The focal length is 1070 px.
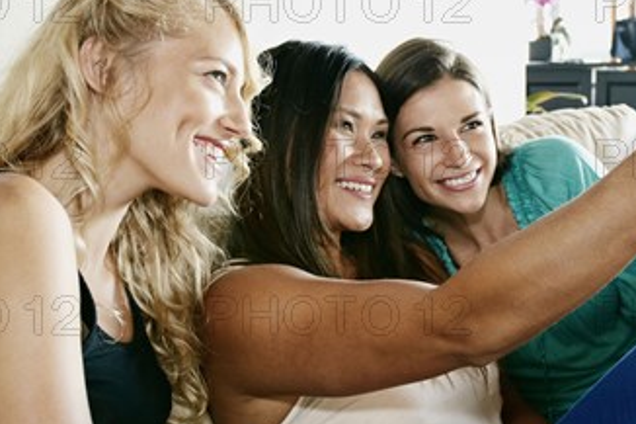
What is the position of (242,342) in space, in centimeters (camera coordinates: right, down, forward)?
(-8, 15, 123)

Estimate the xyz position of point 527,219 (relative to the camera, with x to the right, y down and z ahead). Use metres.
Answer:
(0.35, 0.01, 1.78)

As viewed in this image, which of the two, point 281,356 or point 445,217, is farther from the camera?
point 445,217

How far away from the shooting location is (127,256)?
4.21 ft

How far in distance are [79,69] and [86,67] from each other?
0.04 feet

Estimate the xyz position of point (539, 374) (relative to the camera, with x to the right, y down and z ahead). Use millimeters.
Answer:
(350, 257, 1677)

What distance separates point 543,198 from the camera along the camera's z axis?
70.5 inches

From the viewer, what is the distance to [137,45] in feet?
3.70

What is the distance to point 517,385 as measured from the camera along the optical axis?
67.2 inches

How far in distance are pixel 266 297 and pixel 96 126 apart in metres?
0.26

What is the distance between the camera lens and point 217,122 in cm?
114

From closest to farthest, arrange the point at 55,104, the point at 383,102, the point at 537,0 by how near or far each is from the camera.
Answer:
the point at 55,104, the point at 383,102, the point at 537,0

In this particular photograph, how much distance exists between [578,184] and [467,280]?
2.82 ft

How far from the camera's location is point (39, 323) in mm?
911

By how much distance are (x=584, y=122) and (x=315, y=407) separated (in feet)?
3.79

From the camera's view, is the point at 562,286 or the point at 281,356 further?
the point at 281,356

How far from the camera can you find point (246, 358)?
1.23 m

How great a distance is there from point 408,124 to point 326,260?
0.34 metres

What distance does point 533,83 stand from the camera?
6611mm

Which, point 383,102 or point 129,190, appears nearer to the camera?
point 129,190

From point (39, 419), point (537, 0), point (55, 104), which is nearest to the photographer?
point (39, 419)

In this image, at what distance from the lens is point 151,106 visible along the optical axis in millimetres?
1117

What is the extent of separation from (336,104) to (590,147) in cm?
86
